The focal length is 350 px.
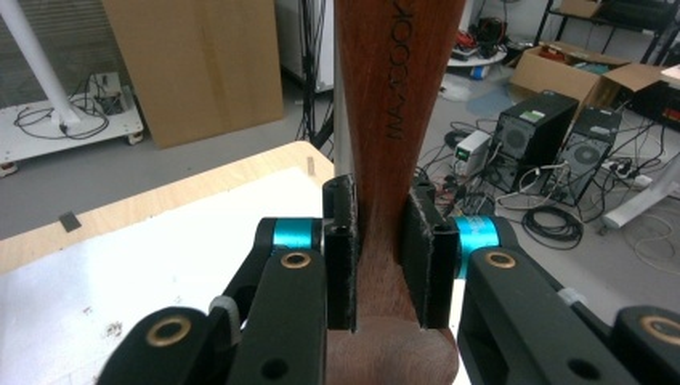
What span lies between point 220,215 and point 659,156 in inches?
85.40

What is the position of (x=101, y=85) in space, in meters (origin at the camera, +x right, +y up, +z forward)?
(-1.422, 0.644, 2.070)

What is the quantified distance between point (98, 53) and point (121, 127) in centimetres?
67.0

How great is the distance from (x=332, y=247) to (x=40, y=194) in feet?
6.74

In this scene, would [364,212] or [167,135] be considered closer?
[364,212]

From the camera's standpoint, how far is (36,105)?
209.5 cm

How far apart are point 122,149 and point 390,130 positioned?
85.99 inches

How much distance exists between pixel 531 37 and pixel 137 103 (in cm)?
292.4

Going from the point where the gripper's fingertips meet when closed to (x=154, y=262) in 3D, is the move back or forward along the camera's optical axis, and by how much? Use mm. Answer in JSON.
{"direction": "forward", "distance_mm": 374}

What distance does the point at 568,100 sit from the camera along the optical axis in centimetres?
153.9

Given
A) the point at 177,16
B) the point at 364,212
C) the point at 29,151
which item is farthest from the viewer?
the point at 29,151

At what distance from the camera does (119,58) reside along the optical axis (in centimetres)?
226.3

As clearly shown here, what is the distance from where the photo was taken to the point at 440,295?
79 millimetres

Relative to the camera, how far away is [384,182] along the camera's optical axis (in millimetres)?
83

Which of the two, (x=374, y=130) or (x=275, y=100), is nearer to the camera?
(x=374, y=130)

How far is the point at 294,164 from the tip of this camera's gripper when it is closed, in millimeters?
591

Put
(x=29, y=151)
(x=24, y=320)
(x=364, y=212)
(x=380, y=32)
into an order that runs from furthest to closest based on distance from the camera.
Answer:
(x=29, y=151), (x=24, y=320), (x=364, y=212), (x=380, y=32)

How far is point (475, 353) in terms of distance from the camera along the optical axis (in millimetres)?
70

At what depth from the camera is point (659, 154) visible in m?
1.75

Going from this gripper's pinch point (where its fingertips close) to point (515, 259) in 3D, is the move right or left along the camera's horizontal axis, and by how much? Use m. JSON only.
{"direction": "right", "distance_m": 0.026}

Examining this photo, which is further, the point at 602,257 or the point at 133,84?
the point at 133,84

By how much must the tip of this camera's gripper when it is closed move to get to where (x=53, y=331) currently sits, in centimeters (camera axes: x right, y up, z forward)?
(-34.5, -15.5, 29.5)

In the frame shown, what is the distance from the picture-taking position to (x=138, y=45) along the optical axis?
62.48 inches

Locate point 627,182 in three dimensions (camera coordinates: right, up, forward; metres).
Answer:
(1.352, 0.052, 1.615)

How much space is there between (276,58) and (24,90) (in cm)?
164.9

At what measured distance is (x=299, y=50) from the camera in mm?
2196

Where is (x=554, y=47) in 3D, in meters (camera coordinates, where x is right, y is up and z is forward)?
(1.425, 0.966, 2.286)
